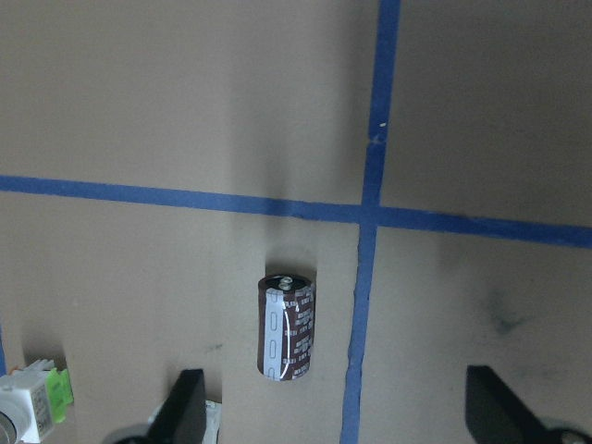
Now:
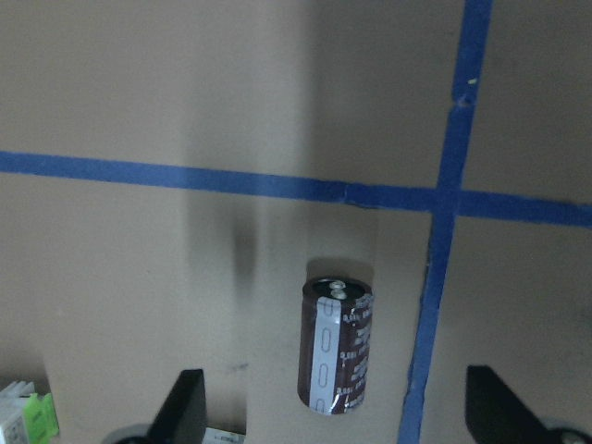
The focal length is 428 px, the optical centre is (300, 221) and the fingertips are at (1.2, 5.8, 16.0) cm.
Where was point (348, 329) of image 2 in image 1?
[289, 312]
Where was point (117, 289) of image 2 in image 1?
[120, 284]
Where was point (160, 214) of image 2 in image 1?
[152, 225]
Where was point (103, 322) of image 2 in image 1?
[108, 311]
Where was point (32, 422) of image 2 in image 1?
[52, 390]
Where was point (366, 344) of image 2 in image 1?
[307, 325]
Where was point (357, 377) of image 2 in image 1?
[300, 351]
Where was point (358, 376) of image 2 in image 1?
[301, 350]
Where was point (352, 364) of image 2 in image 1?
[295, 340]
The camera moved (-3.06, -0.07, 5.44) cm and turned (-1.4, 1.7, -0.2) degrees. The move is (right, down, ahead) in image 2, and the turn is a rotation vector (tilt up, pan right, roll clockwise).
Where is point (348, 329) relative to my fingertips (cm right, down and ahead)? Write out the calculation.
In image 1: (289, 312)
Lens distortion: small
With the camera's turn undone = (289, 312) rotated by (1.4, -1.7, 0.2) degrees = (276, 301)
Shift in x = 276 − 348 = -72 px
Pixels from centre = 276 − 300 = -24 px
Depth = (focal length × move right − pixels from centre × move ahead) / shift = (428 × (-3.06) − (-24) × 5.44) / (-72) = (-1309.68 − (-130.56)) / (-72) = -1179.12 / (-72) = 16.4 cm
Right of the camera = (x − centre x) × depth / focal length = (348 − 300) × 16.4 / 428 = 1.8 cm
Down from the camera = (y − centre y) × depth / focal length = (329 − 221) × 16.4 / 428 = 4.1 cm
From the fingertips = (right, down, depth) − fingertips = (1.8, 4.1, 16.4) − (1.2, 5.8, 16.0) = (0.6, -1.7, 0.4) cm
Between the fingers? maybe
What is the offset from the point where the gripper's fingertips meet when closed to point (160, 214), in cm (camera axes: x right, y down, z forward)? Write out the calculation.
In image 1: (152, 225)
Lens distortion: small
With the camera's turn undone = (152, 225) rotated by (1.4, -1.7, 0.2) degrees = (138, 214)
Shift in x = 138 − 160 = -22 px
Pixels from centre = 138 − 300 = -162 px
Depth = (focal length × move right − pixels from centre × move ahead) / shift = (428 × (-3.06) − (-162) × 5.44) / (-22) = (-1309.68 − (-881.28)) / (-22) = -428.4 / (-22) = 19.5 cm
Right of the camera = (x − centre x) × depth / focal length = (160 − 300) × 19.5 / 428 = -6.4 cm
Down from the camera = (y − centre y) × depth / focal length = (214 − 221) × 19.5 / 428 = -0.3 cm
From the fingertips = (right, down, depth) − fingertips = (-6.4, -0.3, 19.5) − (1.2, 5.8, 16.0) = (-7.6, -6.1, 3.5) cm
Between the fingers? no
